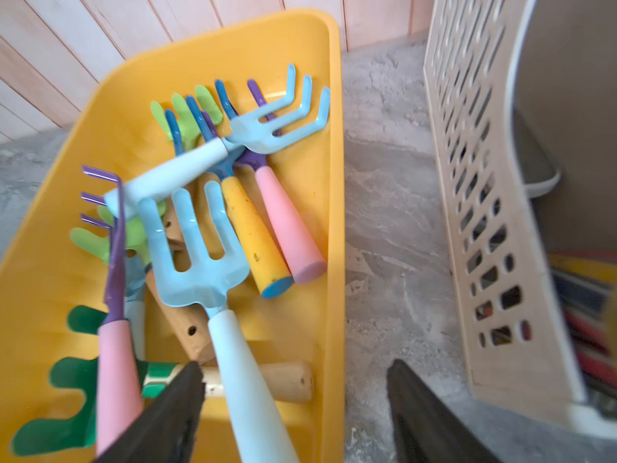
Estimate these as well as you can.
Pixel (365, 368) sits 0.167 m from the camera.
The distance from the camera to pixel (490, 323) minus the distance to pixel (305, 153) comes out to -0.113 m.
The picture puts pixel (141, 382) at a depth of 0.157 m.
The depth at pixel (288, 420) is 0.161 m.
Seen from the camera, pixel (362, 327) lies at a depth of 0.177 m.
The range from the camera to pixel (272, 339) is 0.183 m.
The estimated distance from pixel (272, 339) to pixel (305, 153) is 0.152 m.
